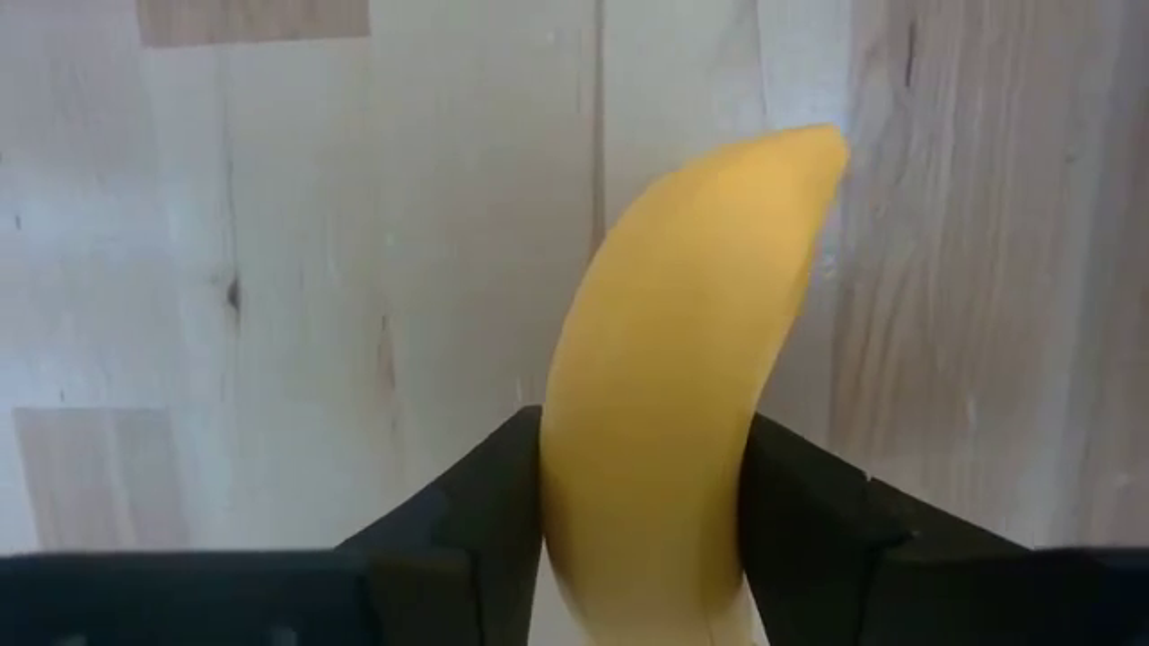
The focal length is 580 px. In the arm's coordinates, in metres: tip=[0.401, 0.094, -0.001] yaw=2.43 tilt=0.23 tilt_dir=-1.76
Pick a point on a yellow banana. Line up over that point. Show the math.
Yellow banana: pixel (684, 311)
Where the gripper would land: (633, 425)
Error right in the image ≈ 0.008 m
Error up in the image ≈ 0.025 m
Image right, in the arm's axes = (cos(yaw), sin(yaw)) = (cos(2.43), sin(2.43)) = (-0.757, 0.653)
Image up, in the arm's axes = (-sin(yaw), cos(yaw)) = (-0.653, -0.757)
Move = error right * image right + error up * image up = 0.008 * (-0.757, 0.653) + 0.025 * (-0.653, -0.757) = (-0.022, -0.014) m
Target = tip + move = (0.401, 0.094) + (-0.022, -0.014) = (0.379, 0.080) m
Distance to move = sqrt((-0.022)^2 + (-0.014)^2) = 0.026 m
Lined up before moving (within 0.02 m)? 0.026 >= 0.02, so no
